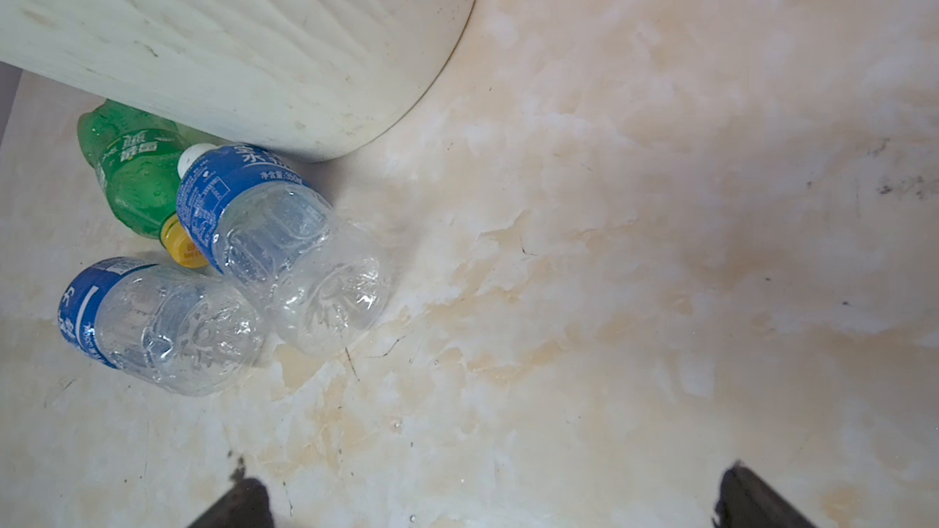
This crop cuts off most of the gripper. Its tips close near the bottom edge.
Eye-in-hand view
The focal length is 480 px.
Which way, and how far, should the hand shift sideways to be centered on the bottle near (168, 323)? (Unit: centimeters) left: 17.0 cm
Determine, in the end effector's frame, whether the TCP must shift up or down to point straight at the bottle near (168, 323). down
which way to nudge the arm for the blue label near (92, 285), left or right left
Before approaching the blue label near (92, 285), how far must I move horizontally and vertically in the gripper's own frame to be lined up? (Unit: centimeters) left: 23.4 cm, down: 7.1 cm
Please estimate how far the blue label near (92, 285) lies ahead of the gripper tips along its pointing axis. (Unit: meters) 0.180 m
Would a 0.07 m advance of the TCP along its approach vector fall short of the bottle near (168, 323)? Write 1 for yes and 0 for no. 1
